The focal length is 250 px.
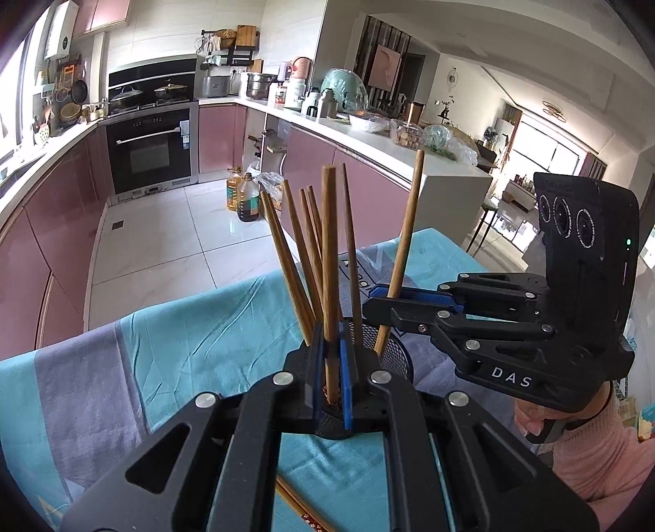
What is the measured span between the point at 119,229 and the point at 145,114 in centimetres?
93.1

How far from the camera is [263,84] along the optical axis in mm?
1526

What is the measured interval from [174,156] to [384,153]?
1891mm

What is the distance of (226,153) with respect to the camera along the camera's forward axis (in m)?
2.01

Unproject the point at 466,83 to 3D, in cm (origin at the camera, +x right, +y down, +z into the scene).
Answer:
(273.2, -361.8, 348.6)

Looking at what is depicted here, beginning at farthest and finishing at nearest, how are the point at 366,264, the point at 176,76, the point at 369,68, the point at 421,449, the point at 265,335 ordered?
the point at 369,68, the point at 176,76, the point at 366,264, the point at 265,335, the point at 421,449

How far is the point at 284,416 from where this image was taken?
67 millimetres

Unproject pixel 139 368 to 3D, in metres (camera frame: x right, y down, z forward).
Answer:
(-0.209, 0.114, 0.201)

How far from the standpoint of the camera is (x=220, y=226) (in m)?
1.62

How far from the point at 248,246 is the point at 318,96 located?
98.0 centimetres

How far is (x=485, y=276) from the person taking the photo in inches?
6.63

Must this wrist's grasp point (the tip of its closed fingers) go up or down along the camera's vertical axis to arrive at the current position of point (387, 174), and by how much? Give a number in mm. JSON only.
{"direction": "up", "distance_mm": 320}

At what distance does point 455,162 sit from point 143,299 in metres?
1.65

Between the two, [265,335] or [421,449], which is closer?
[421,449]

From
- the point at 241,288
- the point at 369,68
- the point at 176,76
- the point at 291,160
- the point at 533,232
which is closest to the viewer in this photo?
the point at 241,288

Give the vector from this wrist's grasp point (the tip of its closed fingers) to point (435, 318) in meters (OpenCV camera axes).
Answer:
(0.059, -0.005, -0.003)

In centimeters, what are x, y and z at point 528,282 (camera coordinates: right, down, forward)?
(15.3, 1.3, 15.0)

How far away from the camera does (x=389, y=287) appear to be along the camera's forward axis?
15.7 cm

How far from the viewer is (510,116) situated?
4300 mm

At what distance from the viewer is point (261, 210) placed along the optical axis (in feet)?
5.84

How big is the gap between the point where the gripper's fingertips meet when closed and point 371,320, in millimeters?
38

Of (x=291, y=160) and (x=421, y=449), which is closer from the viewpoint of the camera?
(x=421, y=449)

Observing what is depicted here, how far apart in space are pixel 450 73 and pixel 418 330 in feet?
16.89

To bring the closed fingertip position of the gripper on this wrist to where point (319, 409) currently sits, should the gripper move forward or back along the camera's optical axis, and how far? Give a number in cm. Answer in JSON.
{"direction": "back", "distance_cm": 5.8}

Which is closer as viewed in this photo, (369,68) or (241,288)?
(241,288)

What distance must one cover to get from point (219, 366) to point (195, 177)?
7.379 feet

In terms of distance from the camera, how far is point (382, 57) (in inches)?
101.72
